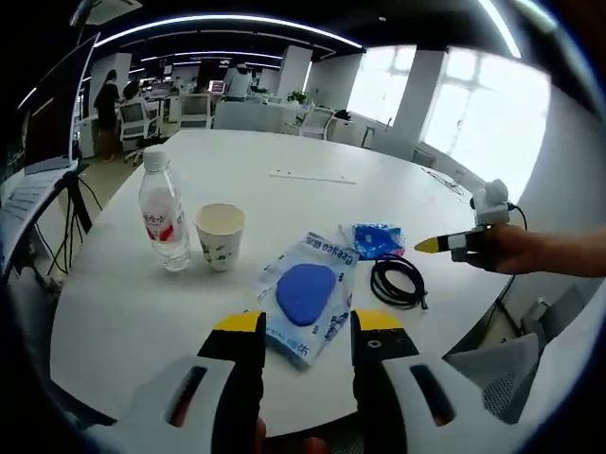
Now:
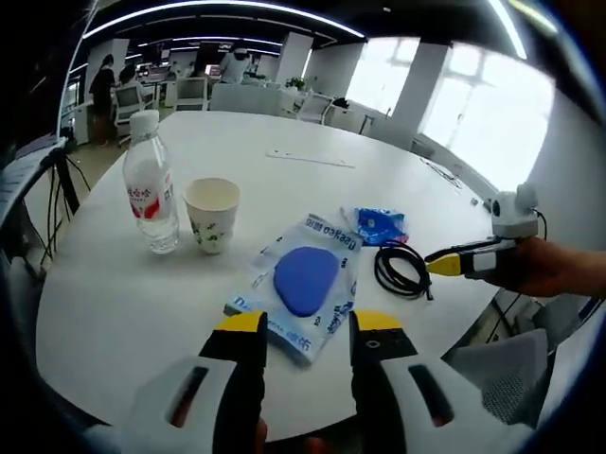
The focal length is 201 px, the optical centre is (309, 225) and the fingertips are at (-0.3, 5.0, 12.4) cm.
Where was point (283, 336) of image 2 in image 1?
[284, 343]
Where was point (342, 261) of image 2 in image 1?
[339, 275]
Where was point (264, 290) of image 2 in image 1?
[268, 303]
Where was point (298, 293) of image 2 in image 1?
[298, 305]
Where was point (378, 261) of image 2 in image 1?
[374, 274]
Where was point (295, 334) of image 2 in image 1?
[295, 341]
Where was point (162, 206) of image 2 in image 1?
[175, 231]
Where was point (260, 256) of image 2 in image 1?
[264, 273]
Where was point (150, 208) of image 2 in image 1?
[164, 232]
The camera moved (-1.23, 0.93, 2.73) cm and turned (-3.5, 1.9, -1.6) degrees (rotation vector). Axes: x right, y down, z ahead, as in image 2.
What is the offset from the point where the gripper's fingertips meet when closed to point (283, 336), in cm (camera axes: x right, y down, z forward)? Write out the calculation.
In image 1: (284, 343)
Lens distortion: too large to triangulate
Depth ~ 16.8 cm
Right of the camera ~ -2.4 cm
Down from the camera ~ 10.5 cm
Offset = (right, down, depth) - fingertips = (-2.4, 10.5, 16.8) - (-0.3, 5.0, 12.4) = (-2.1, 5.5, 4.4) cm
Between the fingers? no
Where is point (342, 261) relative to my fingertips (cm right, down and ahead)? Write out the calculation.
In image 1: (339, 275)
Lens distortion: small
With the camera's turn undone = (339, 275) rotated by (3.5, -1.9, 1.6) degrees = (331, 263)
Disparity in x = 331 - 342 = -11 px
Pixels from centre = 331 - 309 = 22 px
Depth = (focal length * move right - pixels from centre * move ahead) / disparity = (201 * (-1.23) - 22 * 2.73) / (-11) = (-247.23 - 60.06) / (-11) = -307.29 / (-11) = 27.9 cm
Right of the camera ~ 4.7 cm
Down from the camera ~ 5.1 cm
Offset = (right, down, depth) - fingertips = (4.7, 5.1, 27.9) - (-0.3, 5.0, 12.4) = (5.0, 0.1, 15.5) cm
Between the fingers? no
